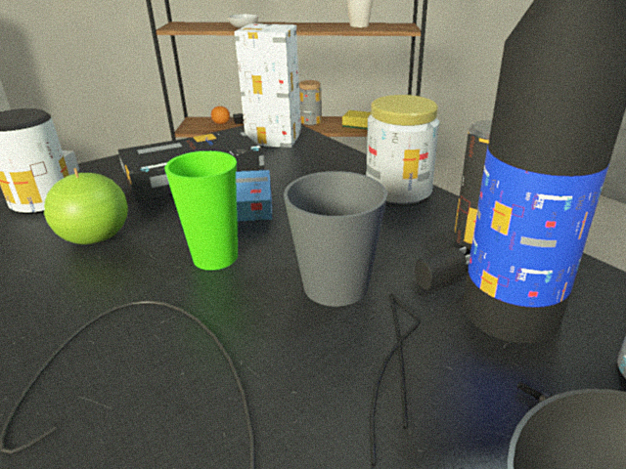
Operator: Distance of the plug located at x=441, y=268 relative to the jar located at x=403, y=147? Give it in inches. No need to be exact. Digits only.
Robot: 7
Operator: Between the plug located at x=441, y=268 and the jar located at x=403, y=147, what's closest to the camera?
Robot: plug
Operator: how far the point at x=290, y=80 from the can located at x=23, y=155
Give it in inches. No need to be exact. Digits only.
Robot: 15
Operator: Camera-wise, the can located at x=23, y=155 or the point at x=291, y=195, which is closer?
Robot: point at x=291, y=195
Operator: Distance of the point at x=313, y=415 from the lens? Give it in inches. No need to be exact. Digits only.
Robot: 14
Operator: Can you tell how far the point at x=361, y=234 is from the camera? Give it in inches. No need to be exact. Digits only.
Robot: 16
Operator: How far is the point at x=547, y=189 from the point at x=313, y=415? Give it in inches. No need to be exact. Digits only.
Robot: 9
